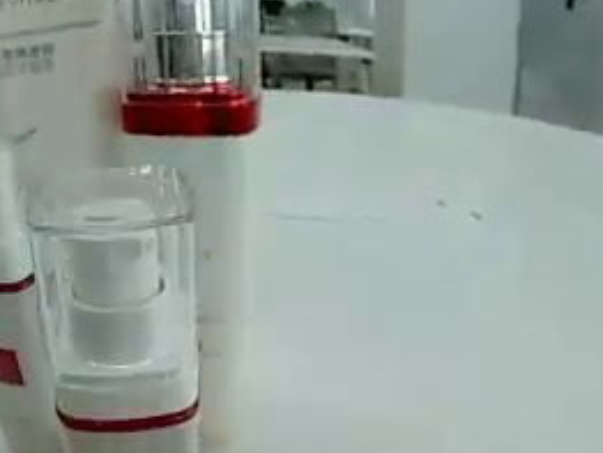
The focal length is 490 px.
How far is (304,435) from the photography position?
0.185 meters

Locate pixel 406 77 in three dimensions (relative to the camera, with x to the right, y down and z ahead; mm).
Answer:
(605, -790, 2524)

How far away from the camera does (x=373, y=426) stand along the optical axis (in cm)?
19.4

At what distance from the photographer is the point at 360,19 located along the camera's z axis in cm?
594.8

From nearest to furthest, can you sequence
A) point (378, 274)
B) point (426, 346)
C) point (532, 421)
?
1. point (532, 421)
2. point (426, 346)
3. point (378, 274)

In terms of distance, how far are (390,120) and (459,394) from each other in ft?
1.985

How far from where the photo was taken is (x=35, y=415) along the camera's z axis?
0.137 metres

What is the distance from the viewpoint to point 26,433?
0.456ft

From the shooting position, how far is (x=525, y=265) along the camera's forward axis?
0.349 meters

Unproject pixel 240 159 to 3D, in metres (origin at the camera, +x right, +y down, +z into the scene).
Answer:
(-0.016, -0.018, 0.129)

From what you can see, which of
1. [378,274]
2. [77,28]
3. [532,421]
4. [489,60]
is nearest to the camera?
[77,28]

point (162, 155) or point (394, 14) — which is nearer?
point (162, 155)

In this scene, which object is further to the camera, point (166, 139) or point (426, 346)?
point (426, 346)

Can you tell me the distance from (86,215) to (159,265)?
0.051 ft

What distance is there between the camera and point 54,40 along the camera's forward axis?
0.120 m

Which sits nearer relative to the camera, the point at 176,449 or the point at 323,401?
the point at 176,449

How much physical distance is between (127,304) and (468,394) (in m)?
0.193

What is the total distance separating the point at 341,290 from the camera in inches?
11.42

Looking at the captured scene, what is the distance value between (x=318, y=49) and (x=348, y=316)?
2.372 meters

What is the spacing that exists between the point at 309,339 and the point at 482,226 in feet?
0.769

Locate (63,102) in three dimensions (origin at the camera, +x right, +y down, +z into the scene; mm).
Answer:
(-66, -37, 125)

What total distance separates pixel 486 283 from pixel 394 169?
232 millimetres

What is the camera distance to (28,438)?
0.140 m
